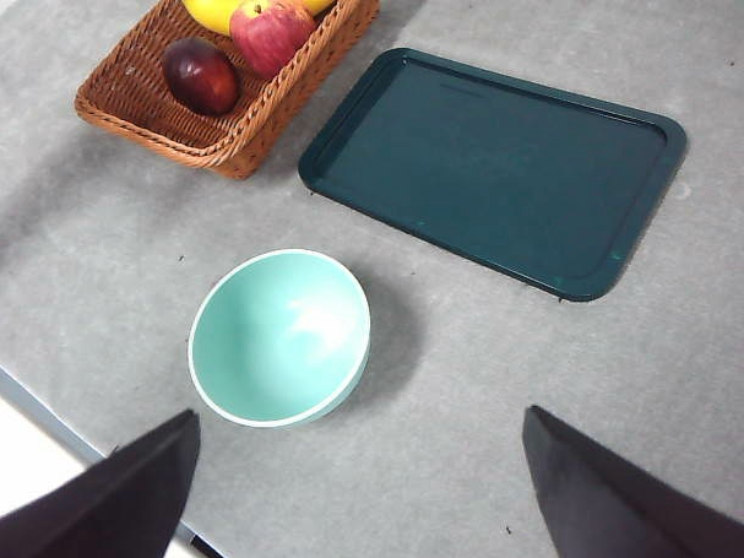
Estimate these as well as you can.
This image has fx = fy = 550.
the dark teal tray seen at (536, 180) horizontal side vs hand	Right.
the dark teal tray forward offset from the gripper tips along the approach axis	12 in.
range to the bowl seen at (280, 337)	16 in.
required lateral move for the bowl seen at (280, 337)	Left.
